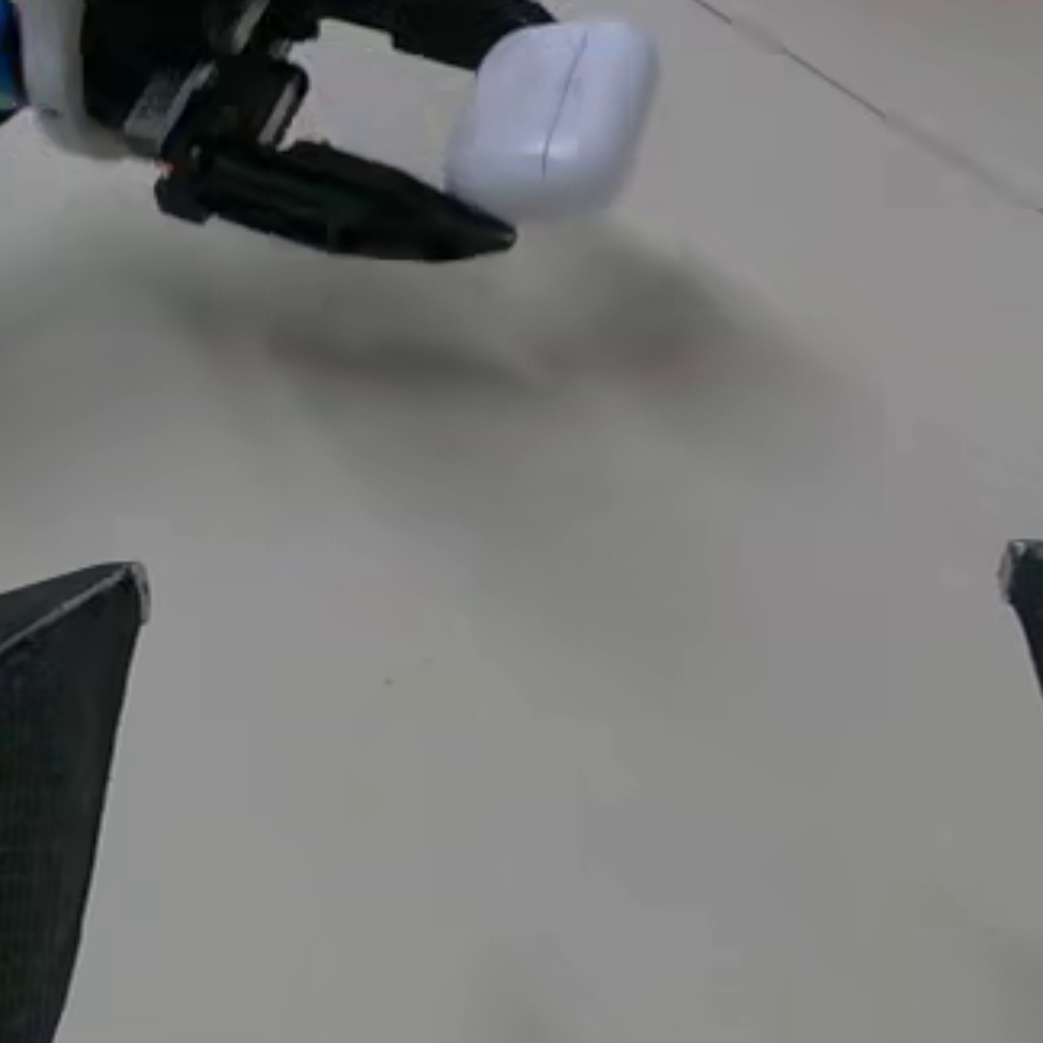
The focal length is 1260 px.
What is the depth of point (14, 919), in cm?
7.3
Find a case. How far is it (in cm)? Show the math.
Location: (556, 110)
Endpoints: (511, 223), (594, 21)
Span in pixels = √((594 - 511)² + (223 - 21)²) = 218 px
Real span ≈ 5.5 cm
Distance from the camera = focal length · real span / span in pixels = 1260 · 5.5 / 218 = 31.8 cm
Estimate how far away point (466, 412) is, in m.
0.311
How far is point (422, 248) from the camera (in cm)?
31.0
